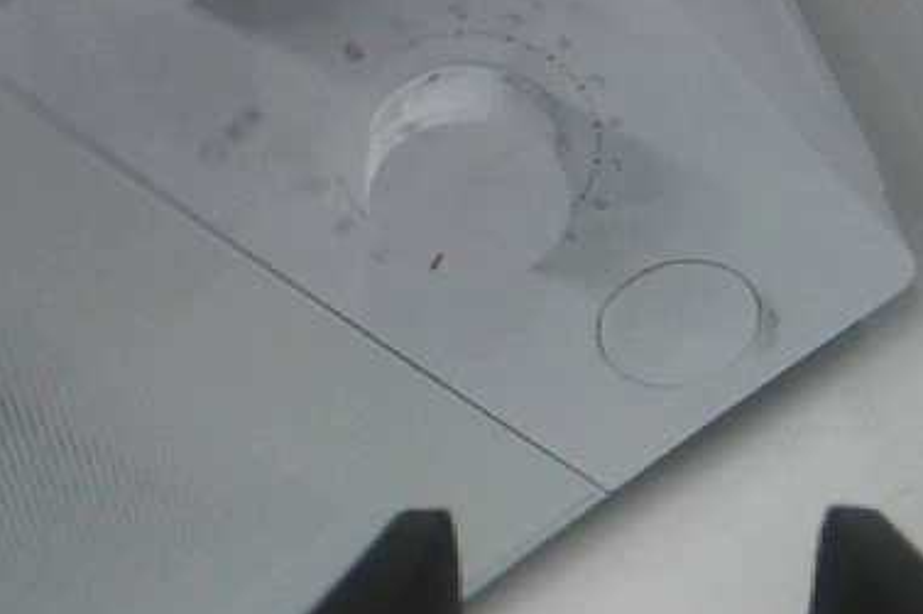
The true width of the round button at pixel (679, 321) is 3.5 centimeters.
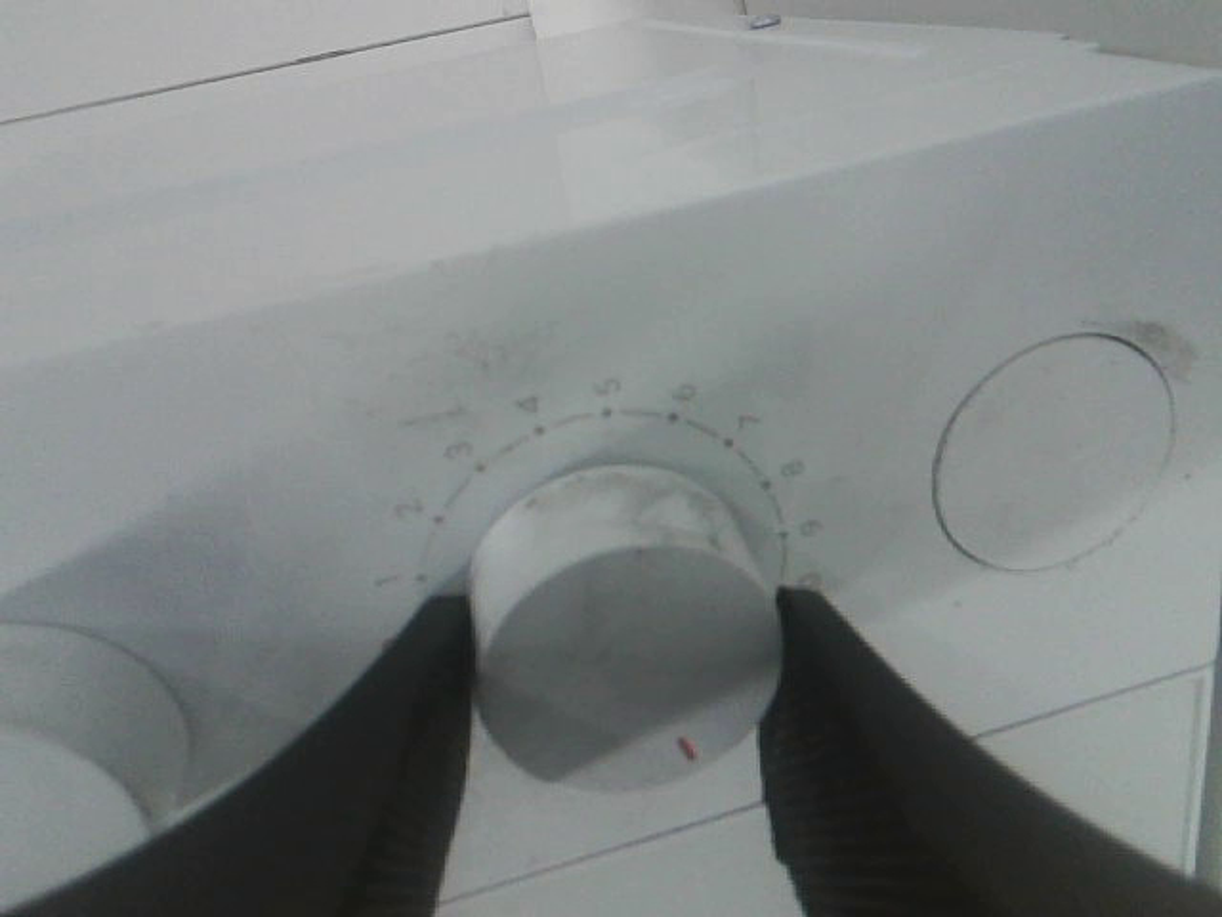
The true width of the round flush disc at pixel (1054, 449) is 3.6 centimeters.
